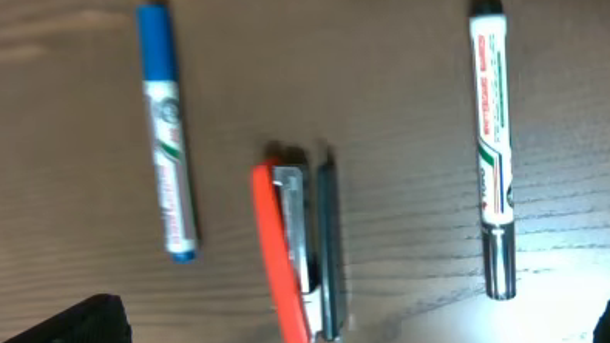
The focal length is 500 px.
Numbering them 1 and 2 from the left in this photo, which gets number 1, the stapler at (301, 263) or the blue cap at (152, 14)?
The blue cap
If the stapler at (301, 263) slides left in the image, does the sideways gap between it and the blue marker at (161, 87) get smaller?
Yes
